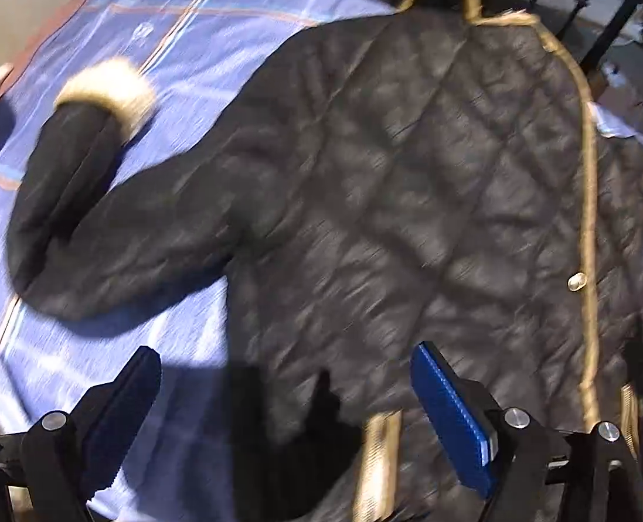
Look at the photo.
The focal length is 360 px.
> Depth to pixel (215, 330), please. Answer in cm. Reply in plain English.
The range from the camera to pixel (215, 330) is 26.1 cm.
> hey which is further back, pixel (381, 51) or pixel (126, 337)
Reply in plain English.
Comparing pixel (381, 51) with pixel (126, 337), the object at greater depth is pixel (381, 51).
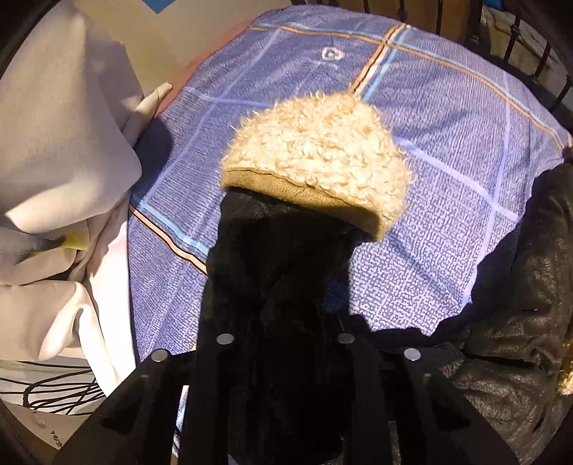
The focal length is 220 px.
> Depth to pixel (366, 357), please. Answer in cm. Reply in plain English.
The range from the camera to pixel (366, 357) is 6.4 cm.
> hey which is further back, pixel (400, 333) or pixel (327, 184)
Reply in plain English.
Comparing pixel (400, 333) with pixel (327, 184), the object at greater depth is pixel (400, 333).
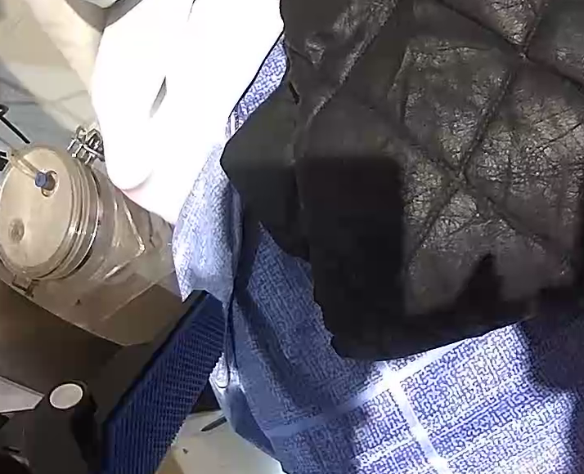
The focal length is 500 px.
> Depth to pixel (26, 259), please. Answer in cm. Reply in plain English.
The range from the camera to pixel (26, 259) is 33.5 cm.
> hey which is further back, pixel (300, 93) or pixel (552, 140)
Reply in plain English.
Comparing pixel (300, 93) with pixel (552, 140), the object at greater depth is pixel (300, 93).
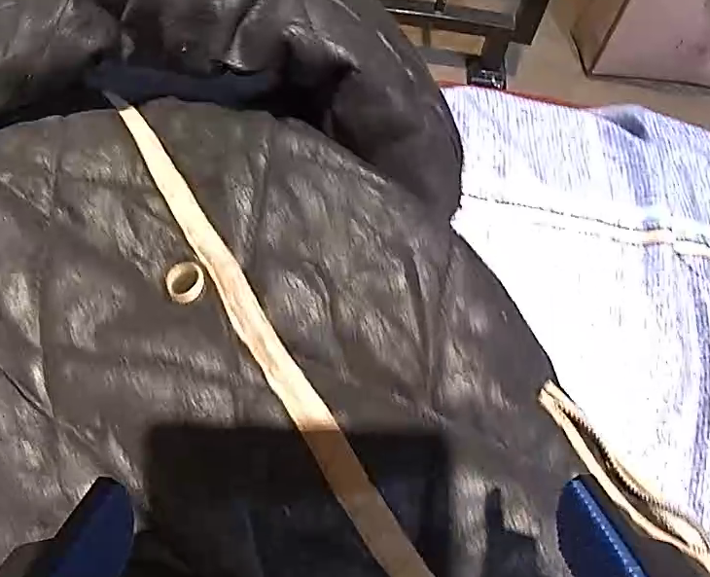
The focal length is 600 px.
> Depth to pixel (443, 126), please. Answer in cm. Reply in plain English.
The range from the camera to pixel (443, 126) is 18.9 cm.
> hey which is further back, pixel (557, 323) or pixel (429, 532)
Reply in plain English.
Comparing pixel (557, 323) with pixel (429, 532), the object at greater depth is pixel (557, 323).
